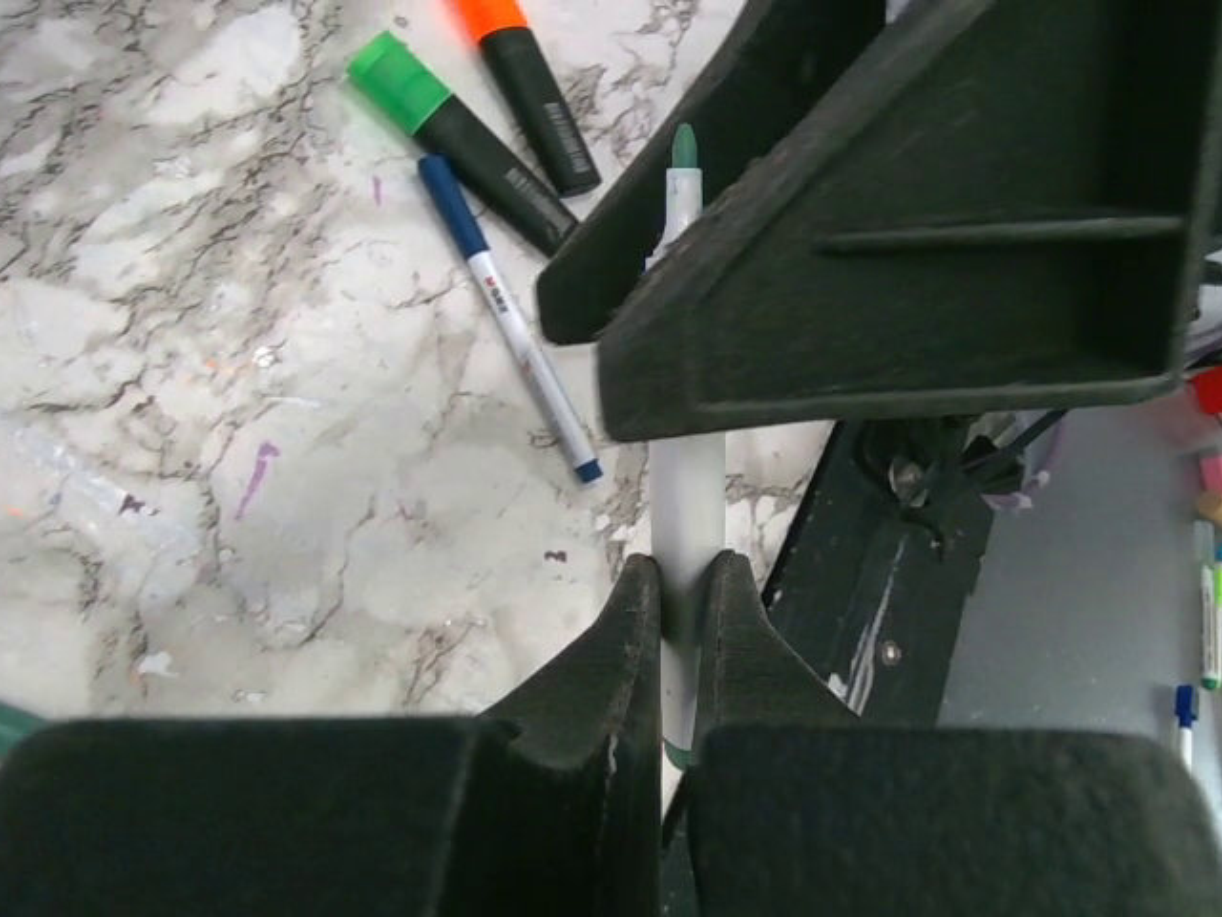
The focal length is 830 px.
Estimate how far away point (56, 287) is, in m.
0.24
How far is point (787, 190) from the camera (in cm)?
10.3
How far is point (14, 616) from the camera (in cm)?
21.5
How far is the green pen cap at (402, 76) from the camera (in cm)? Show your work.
Physical span ~ 2.4 cm
Edges: (375, 104), (418, 61)
Apparent span = sqrt((418 - 375)**2 + (104 - 61)**2) = 61 px
Depth = focal length * physical span / apparent span = 830 * 2.4 / 61 = 32.7 cm
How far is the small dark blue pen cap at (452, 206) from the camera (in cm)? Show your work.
Physical span ~ 4.2 cm
Edges: (428, 155), (475, 255)
Apparent span = sqrt((475 - 428)**2 + (255 - 155)**2) = 110 px
Depth = focal length * physical span / apparent span = 830 * 4.2 / 110 = 31.7 cm
